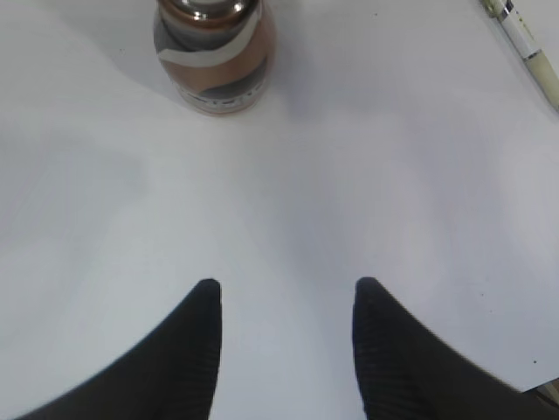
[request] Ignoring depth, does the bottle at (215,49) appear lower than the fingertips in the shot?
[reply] no
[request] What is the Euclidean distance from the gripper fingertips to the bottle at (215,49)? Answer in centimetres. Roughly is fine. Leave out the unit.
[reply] 10
